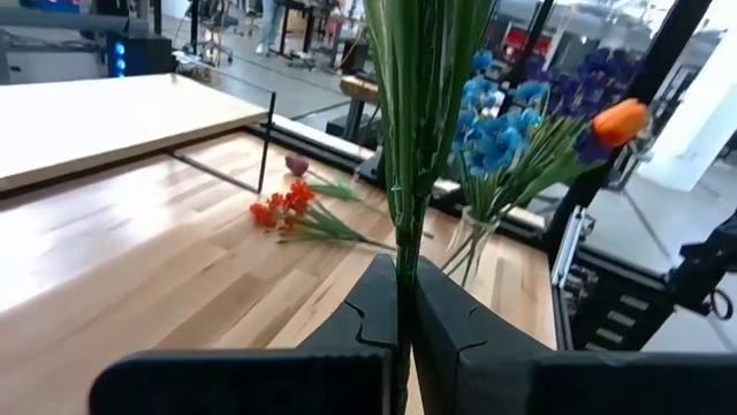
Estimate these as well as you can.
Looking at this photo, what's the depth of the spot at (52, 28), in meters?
Approx. 2.950 m.

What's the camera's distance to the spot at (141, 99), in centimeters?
Approx. 48.6 cm.

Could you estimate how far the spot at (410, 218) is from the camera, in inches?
Approx. 3.8 in.

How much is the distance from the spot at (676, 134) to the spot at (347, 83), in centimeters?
Approx. 500.8 cm.

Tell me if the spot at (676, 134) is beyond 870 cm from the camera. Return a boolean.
False

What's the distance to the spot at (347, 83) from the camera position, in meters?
Approx. 1.793 m.

